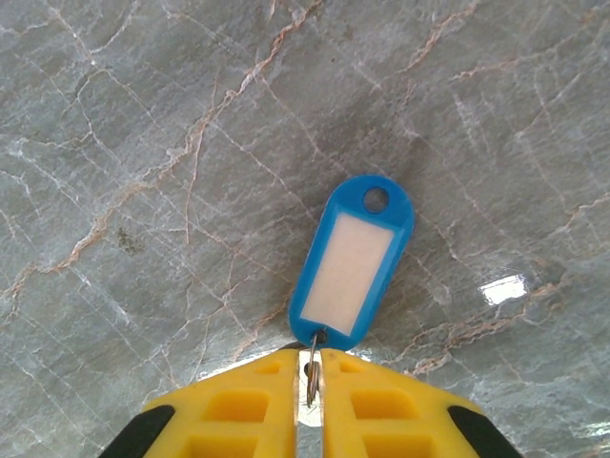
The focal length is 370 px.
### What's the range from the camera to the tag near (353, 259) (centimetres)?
9.2 cm from the camera.

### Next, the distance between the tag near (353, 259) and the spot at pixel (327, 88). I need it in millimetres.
Looks like 41 mm.

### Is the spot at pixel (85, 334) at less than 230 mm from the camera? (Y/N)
Y

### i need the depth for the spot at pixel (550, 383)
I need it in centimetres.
Roughly 9.6 cm from the viewpoint.

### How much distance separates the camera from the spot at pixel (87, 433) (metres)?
0.125 m from the camera.

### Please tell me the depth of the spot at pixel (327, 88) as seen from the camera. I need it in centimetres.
Around 8.8 cm.

